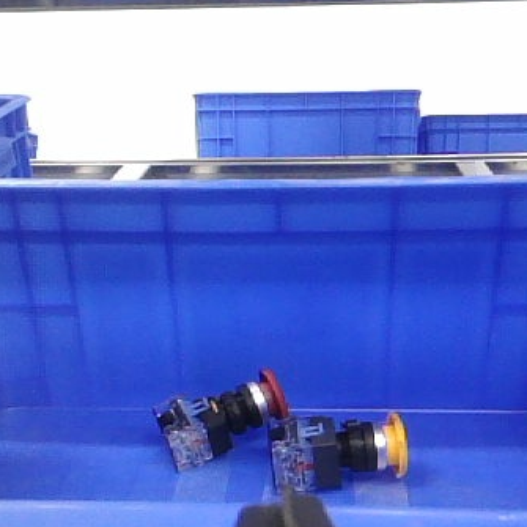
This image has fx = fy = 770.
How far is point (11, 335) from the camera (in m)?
0.517
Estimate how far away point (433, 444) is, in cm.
49.5
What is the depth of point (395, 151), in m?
1.478
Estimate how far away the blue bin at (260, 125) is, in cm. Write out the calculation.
True size ≈ 41.8 cm
Edge pixels: (197, 125), (418, 122)
Apparent size = √((418 - 197)² + (125 - 122)²) = 221 px
Depth = focal length × true size / apparent size = 770 × 41.8 / 221 = 145.6 cm
